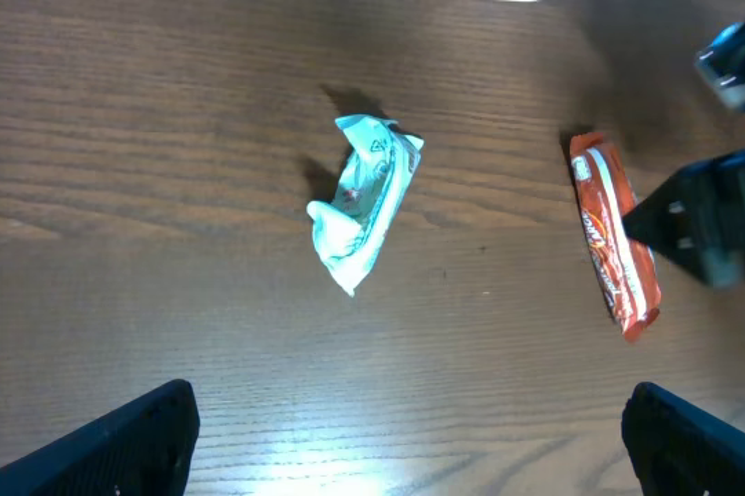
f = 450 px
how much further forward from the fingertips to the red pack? 26.2 cm
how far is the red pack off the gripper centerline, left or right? right 17.7 cm
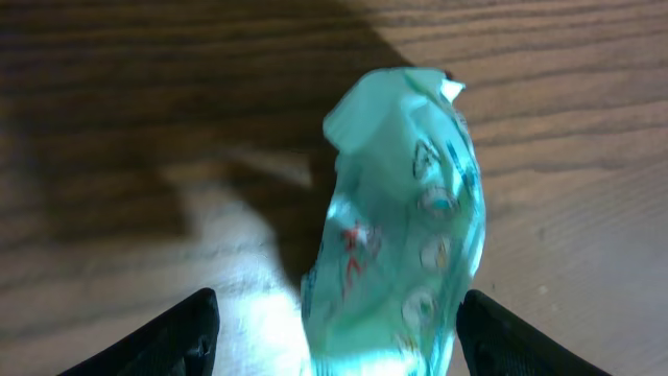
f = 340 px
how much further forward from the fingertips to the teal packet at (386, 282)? 0.8 cm
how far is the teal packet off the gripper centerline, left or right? right 1.6 cm
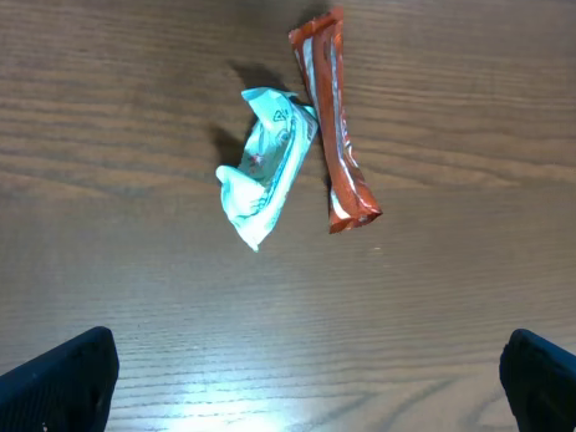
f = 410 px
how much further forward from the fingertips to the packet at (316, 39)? 27.2 cm
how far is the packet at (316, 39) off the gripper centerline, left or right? right 0.8 cm
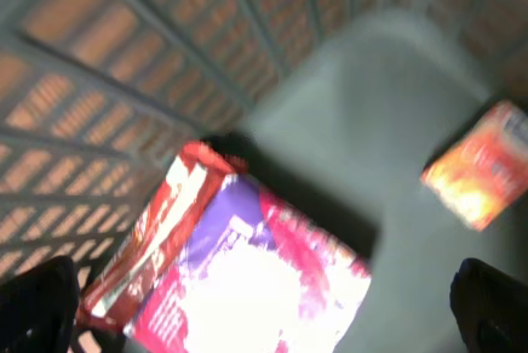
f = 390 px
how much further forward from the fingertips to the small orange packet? 15.7 cm
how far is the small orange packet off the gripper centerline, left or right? right 16.0 cm
